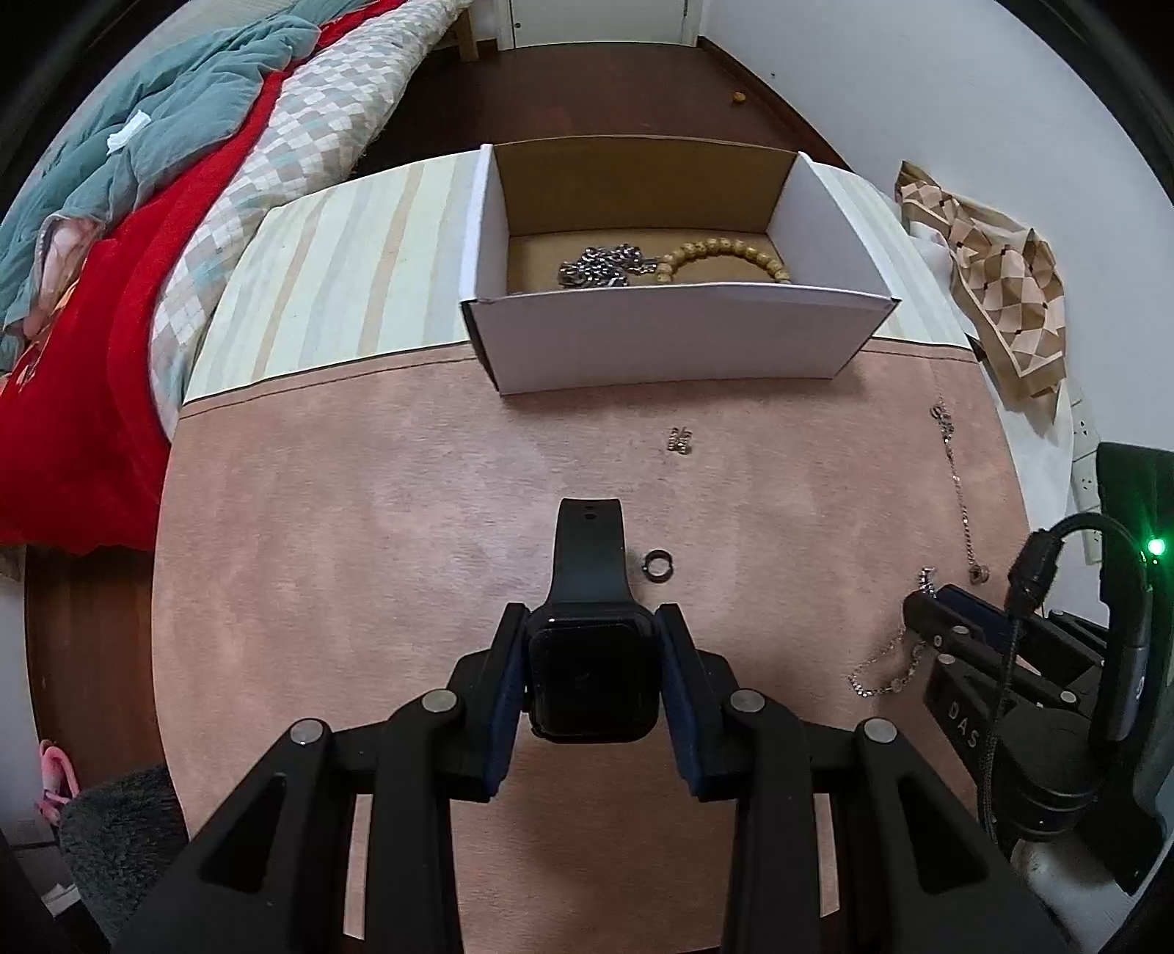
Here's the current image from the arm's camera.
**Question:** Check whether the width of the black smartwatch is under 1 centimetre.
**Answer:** No

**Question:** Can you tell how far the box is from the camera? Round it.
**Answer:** ~22 centimetres

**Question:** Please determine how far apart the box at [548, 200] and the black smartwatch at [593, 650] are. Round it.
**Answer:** ~24 centimetres

